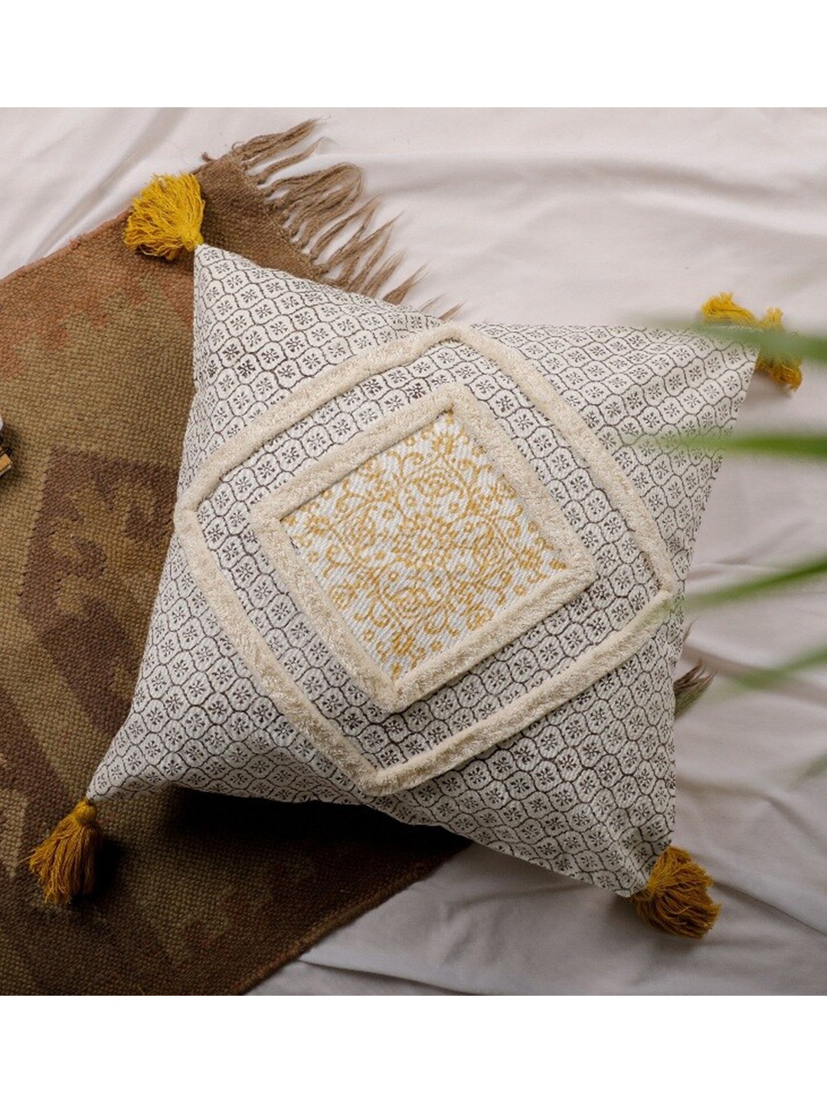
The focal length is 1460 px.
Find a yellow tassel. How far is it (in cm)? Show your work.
Position in the image: (749, 320)
Edges: (714, 296), (801, 381)
Apparent size = sqrt((801 - 714)^2 + (381 - 296)^2) = 122 px
True size: about 10.1 cm
Distance from the camera = focal length * true size / apparent size = 1460 * 10.1 / 122 = 120.9 cm
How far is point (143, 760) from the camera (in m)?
1.045
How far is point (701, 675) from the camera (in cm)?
121.3
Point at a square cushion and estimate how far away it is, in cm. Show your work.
Position in the image: (430, 571)
Edges: (187, 433), (673, 704)
Apparent size = sqrt((673 - 187)^2 + (704 - 433)^2) = 556 px
True size: about 37.9 cm
Distance from the camera = focal length * true size / apparent size = 1460 * 37.9 / 556 = 99.5 cm
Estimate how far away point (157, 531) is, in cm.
119.9
